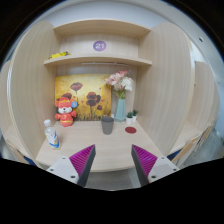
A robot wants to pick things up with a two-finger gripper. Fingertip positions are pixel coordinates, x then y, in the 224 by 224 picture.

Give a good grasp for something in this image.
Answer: [[100, 125], [114, 125]]

